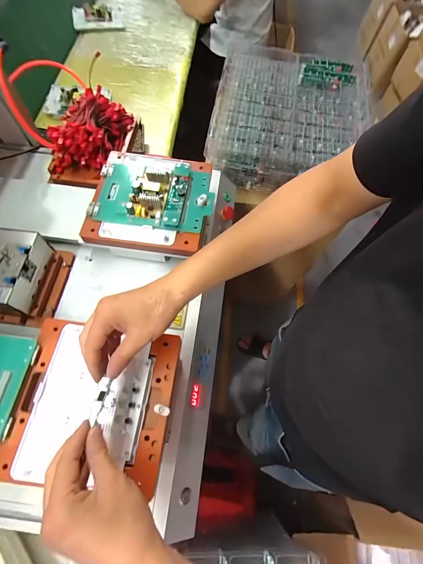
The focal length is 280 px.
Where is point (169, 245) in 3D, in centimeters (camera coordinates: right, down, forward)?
(-7.0, -6.0, 46.5)

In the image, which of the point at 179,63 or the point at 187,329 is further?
the point at 179,63

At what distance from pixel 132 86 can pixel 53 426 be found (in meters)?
1.005

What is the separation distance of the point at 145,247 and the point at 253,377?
1032 millimetres

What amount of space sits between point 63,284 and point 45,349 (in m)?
0.143

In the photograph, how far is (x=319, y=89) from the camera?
0.724 m

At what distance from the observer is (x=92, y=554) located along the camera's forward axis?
0.715 feet

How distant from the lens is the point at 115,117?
0.588m

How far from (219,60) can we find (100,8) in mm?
576

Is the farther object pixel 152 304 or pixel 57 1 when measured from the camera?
pixel 57 1

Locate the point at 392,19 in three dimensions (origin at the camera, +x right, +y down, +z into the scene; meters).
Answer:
(1.232, -1.792, 1.916)

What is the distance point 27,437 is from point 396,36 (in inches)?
113.28

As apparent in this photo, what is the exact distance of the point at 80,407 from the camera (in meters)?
0.358

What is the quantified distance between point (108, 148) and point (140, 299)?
1.358 feet

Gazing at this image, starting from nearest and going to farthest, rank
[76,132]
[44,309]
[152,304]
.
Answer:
[152,304] → [44,309] → [76,132]

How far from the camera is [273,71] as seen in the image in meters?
0.758

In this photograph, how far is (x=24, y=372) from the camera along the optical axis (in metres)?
0.366

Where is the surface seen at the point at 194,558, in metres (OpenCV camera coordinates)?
(-0.030, 0.504, 0.500)

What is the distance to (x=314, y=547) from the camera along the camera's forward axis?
0.915 meters

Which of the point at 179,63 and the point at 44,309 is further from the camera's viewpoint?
the point at 179,63

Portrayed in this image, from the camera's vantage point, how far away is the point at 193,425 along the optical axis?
42.3 centimetres

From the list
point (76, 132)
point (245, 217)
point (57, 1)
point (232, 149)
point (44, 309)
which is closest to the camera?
point (245, 217)

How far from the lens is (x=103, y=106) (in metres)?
0.583
